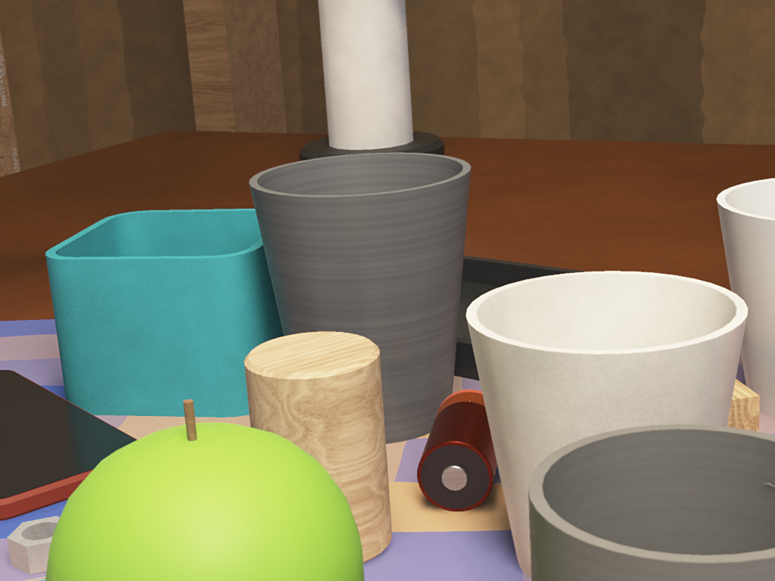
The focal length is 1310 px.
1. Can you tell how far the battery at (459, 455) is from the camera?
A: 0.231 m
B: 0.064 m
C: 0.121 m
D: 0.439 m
D
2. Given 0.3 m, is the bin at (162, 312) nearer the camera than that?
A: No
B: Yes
A
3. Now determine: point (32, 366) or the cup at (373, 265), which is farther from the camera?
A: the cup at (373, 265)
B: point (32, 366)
B
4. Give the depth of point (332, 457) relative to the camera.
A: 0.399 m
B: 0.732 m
A
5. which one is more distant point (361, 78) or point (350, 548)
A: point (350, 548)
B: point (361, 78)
B
